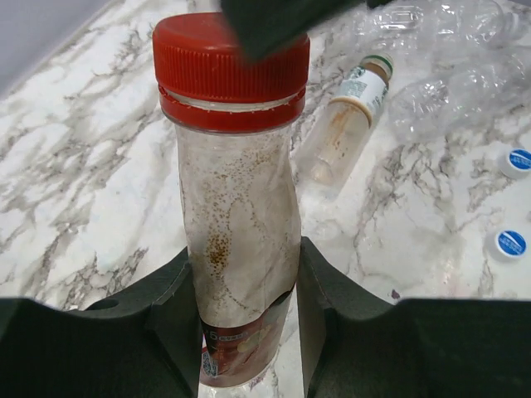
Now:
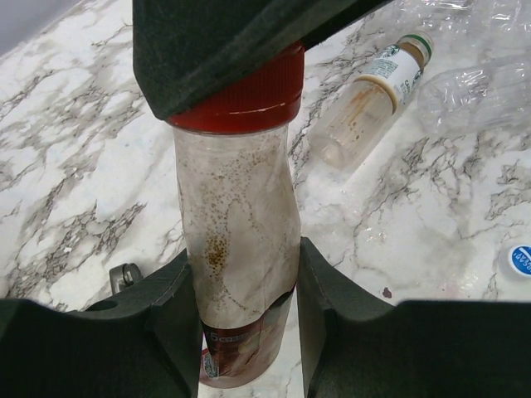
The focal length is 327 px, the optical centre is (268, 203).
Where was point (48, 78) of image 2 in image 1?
[24, 137]
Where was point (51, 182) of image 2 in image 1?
[45, 241]
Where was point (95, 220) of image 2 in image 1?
[98, 272]
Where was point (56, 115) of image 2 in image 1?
[39, 173]
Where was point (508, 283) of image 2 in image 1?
[500, 267]
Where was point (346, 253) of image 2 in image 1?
[350, 264]
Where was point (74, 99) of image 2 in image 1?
[55, 155]
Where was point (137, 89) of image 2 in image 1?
[119, 136]
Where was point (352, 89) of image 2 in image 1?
[329, 111]
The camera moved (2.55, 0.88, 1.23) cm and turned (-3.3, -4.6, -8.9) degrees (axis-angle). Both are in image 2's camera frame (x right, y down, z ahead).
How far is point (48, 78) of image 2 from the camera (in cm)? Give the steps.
In image 1: (24, 137)
Lens distortion: small
Without the rotation = (24, 137) rotated by (3.3, 4.6, 8.9) degrees = (73, 87)
Disparity in x = 73 - 48 = 25 px
Pixels from centre = 73 - 268 = -195 px
Depth = (focal length × move right - pixels from centre × move ahead) / disparity = (327 × 2.55 - (-195) × 1.23) / 25 = (833.85 - (-239.85)) / 25 = 1073.7 / 25 = 42.9 cm
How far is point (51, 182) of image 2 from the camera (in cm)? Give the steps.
In image 1: (45, 241)
Lens distortion: small
Without the rotation = (45, 241) rotated by (3.3, 4.6, 8.9) degrees = (80, 190)
Disparity in x = 80 - 51 = 29 px
Pixels from centre = 80 - 268 = -188 px
Depth = (focal length × move right - pixels from centre × move ahead) / disparity = (327 × 2.55 - (-188) × 1.23) / 29 = (833.85 - (-231.24)) / 29 = 1065.09 / 29 = 36.7 cm
